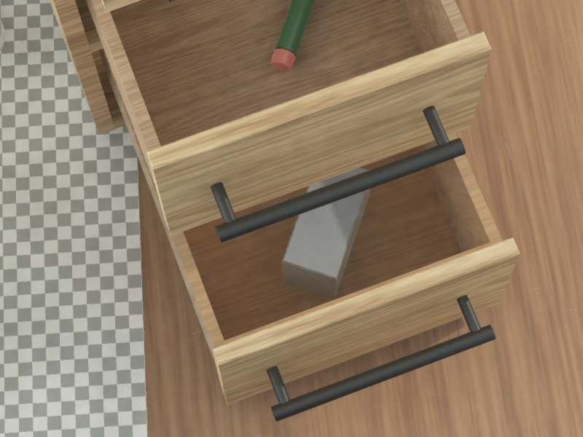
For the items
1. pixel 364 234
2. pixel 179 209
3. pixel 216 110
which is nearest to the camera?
pixel 179 209

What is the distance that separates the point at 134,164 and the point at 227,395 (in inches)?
8.17

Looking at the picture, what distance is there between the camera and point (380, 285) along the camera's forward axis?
3.625 feet

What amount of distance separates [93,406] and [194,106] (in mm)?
247

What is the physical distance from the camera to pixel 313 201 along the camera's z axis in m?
1.01

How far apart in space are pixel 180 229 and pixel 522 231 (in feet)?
0.98

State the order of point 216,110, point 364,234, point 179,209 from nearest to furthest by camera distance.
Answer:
1. point 179,209
2. point 216,110
3. point 364,234

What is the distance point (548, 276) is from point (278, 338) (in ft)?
0.85

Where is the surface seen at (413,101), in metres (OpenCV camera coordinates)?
(0.074, -0.071, 1.007)

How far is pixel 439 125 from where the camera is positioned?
1.02 metres

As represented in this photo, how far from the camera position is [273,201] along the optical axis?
4.044 ft

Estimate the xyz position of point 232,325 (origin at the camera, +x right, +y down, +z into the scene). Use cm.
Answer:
(-4.2, 7.7, 120.4)

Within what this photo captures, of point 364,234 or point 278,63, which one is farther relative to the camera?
point 364,234

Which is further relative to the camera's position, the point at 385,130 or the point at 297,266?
the point at 297,266

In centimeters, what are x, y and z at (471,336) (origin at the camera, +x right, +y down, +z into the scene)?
(12.2, 8.0, 112.9)

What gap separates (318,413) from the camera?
3.942 feet

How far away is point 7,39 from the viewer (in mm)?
1292

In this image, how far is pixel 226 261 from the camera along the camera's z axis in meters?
1.22

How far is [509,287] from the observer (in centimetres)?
122.9

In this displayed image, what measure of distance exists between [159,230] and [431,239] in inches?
7.99

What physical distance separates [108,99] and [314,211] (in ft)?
0.66

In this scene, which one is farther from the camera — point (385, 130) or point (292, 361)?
point (292, 361)

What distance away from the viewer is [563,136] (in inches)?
49.78
